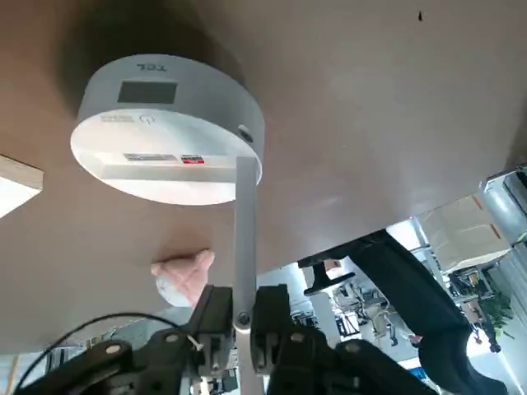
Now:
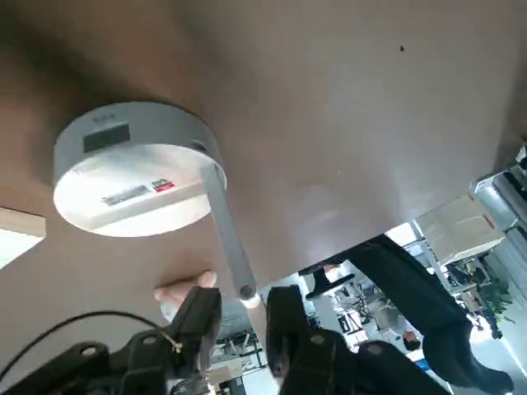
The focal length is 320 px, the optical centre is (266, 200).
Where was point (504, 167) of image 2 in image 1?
[517, 167]
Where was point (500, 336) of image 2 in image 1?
[498, 350]
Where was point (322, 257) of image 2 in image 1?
[322, 248]
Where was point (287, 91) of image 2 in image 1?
[296, 56]
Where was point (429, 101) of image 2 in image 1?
[442, 83]
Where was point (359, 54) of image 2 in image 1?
[373, 21]
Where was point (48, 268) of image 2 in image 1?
[45, 229]
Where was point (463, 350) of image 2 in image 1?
[458, 356]
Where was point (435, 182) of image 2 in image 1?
[443, 176]
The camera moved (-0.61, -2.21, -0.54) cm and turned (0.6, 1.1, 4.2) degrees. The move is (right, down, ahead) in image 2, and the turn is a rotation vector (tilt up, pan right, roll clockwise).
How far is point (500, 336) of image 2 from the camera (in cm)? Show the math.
In image 1: (498, 350)
Lens distortion: small
Corrected for the turn = (498, 350) rotated by (-0.6, -1.1, -4.2) degrees = (500, 335)
Disparity in y = 335 − 336 = -1 px, too small to triangulate
Depth ≈ 470.4 cm
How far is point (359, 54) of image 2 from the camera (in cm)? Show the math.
In image 1: (373, 21)
Lens distortion: small
Corrected for the turn = (373, 21) rotated by (-0.6, -1.1, -4.2) degrees = (353, 19)
Disparity in y = 19 − 54 = -35 px
Pixels from centre = 19 − 200 = -181 px
Depth = (focal length × move down − pixels from centre × move ahead) ÷ disparity = (320 × (-2.21) − (-181) × (-0.54)) ÷ (-35) = (-707.2 − 97.74) ÷ (-35) = -804.94 ÷ (-35) = 23.0 cm
